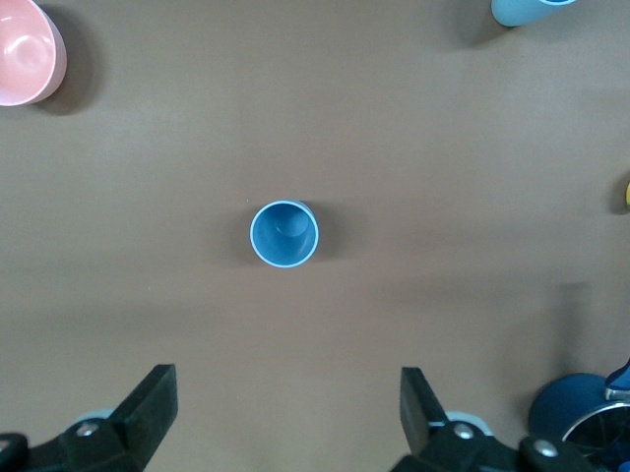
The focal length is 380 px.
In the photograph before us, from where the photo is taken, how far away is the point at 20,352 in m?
0.594

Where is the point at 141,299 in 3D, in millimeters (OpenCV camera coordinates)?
(-265, 93, 571)

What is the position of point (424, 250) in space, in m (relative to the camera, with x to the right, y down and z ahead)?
(0.154, 0.018, 0.546)

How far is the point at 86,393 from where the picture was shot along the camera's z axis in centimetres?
60.8

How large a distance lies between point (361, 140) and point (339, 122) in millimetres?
39

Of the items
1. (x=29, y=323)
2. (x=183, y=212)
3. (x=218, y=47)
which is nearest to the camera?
(x=218, y=47)

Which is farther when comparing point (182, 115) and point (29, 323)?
point (29, 323)

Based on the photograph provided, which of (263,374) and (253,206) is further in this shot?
(263,374)

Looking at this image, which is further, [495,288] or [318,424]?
[318,424]

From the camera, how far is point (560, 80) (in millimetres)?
494

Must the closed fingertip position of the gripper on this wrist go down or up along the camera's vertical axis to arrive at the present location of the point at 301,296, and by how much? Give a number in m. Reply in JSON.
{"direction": "down", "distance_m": 0.028}

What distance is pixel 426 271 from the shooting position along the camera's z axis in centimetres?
55.3

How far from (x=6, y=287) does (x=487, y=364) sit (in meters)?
0.743

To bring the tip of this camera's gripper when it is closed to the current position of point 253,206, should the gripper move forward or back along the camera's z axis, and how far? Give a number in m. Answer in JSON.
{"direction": "forward", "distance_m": 0.374}

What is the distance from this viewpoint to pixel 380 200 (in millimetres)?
532

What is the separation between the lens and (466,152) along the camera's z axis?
51.6 centimetres

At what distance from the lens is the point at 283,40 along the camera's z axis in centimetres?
48.9

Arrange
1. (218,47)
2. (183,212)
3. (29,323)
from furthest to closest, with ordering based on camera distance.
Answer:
(29,323), (183,212), (218,47)

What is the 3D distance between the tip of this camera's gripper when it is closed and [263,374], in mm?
463

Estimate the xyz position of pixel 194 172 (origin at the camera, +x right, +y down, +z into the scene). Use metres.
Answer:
(-0.171, -0.090, 0.529)

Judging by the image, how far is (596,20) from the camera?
47.8 centimetres

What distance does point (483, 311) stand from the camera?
22.23 inches

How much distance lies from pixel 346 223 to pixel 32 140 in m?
0.452

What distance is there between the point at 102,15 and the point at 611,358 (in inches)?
34.33

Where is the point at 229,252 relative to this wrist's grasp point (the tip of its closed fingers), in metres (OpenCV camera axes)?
(-0.116, -0.038, 0.389)

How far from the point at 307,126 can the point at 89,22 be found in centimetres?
31.2

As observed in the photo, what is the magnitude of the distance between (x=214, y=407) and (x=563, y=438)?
513mm
